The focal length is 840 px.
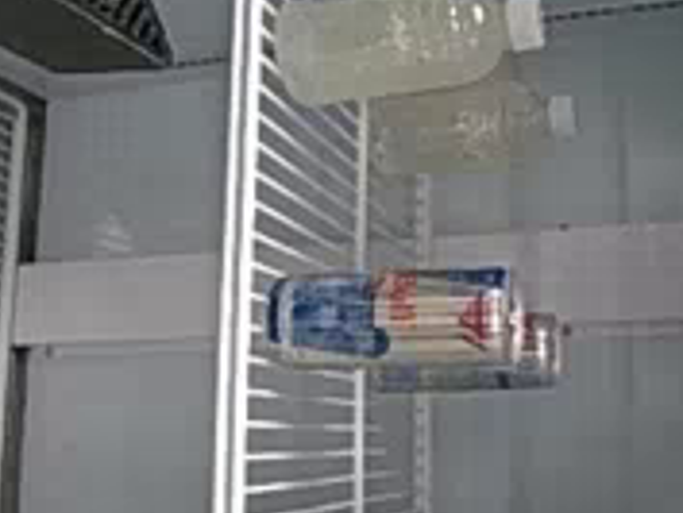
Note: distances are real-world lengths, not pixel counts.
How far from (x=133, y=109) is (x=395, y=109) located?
417 mm

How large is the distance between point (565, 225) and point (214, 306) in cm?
35.4

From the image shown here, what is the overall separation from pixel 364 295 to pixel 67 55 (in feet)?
0.941

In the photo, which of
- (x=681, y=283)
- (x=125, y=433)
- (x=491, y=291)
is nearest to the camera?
(x=491, y=291)

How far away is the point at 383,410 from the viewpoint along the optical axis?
2.371ft

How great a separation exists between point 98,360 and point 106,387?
0.100 feet

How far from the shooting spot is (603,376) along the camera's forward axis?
69.7 cm

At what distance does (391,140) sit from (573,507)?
1.124ft

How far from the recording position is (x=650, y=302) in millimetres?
682

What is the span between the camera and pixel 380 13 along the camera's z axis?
48.0cm

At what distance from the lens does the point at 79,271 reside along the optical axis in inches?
36.53

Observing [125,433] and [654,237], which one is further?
[125,433]

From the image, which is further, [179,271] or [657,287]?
[179,271]

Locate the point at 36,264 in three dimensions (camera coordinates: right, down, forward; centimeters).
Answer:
(-32.1, 1.1, 96.4)

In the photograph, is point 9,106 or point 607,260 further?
point 9,106

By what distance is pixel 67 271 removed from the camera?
36.74 inches

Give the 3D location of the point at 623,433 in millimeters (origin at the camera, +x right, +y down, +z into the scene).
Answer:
(240, 151, 680)

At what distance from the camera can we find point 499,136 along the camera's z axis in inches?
24.11

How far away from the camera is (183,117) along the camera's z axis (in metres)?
0.931

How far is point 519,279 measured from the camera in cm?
73.1

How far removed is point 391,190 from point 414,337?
1.179ft

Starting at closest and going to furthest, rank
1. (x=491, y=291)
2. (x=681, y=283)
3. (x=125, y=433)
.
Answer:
(x=491, y=291) < (x=681, y=283) < (x=125, y=433)

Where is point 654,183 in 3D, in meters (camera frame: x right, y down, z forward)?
(0.275, -0.065, 0.709)
